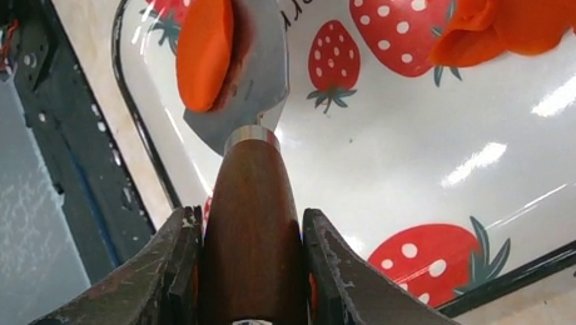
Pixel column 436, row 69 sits 22.6 cm from the camera.
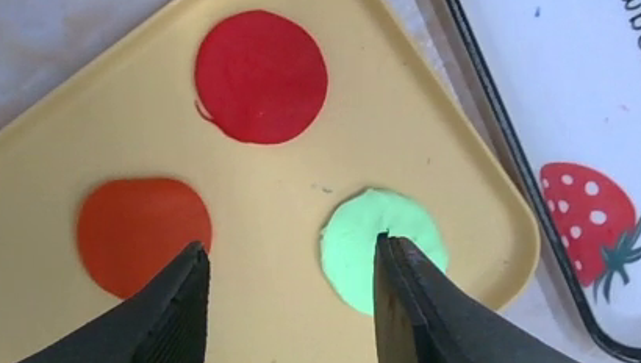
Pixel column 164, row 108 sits 31.1 cm from the camera.
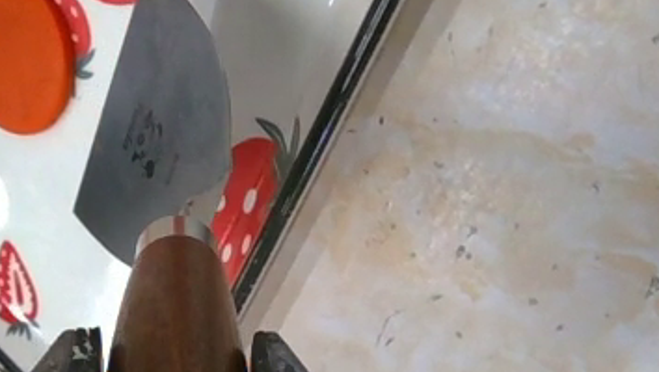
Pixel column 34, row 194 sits 33.4 cm from the camera.
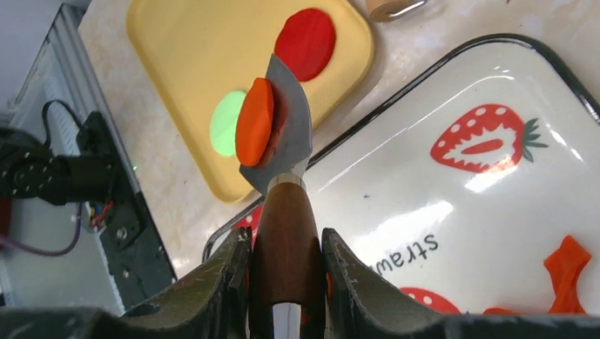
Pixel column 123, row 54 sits 51.0 cm from the camera.
